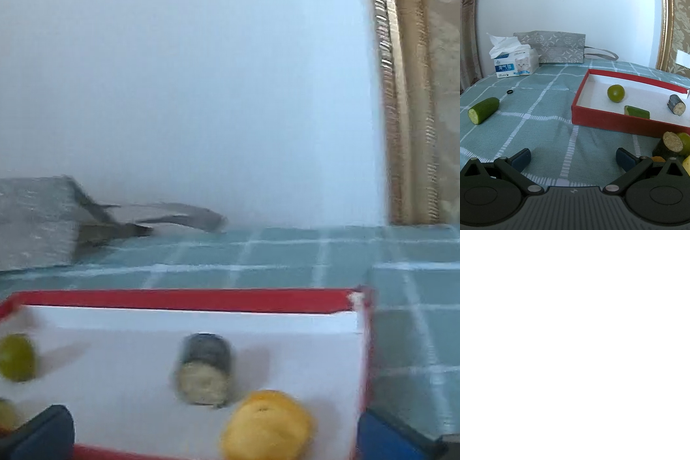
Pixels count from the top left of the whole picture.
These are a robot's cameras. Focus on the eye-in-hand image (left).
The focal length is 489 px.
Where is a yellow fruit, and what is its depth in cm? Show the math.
Pixel: (267, 426)
Edges: (225, 426), (316, 431)
Span in pixels = sqrt((316 - 225)^2 + (431 - 426)^2) = 91 px
True span ≈ 4.6 cm
Distance from the camera = focal length * true span / span in pixels = 489 * 4.6 / 91 = 24.7 cm
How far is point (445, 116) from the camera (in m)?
0.642
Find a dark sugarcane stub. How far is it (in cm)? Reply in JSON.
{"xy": [206, 368], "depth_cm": 28.9}
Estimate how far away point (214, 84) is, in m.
0.787
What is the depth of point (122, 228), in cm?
72.7
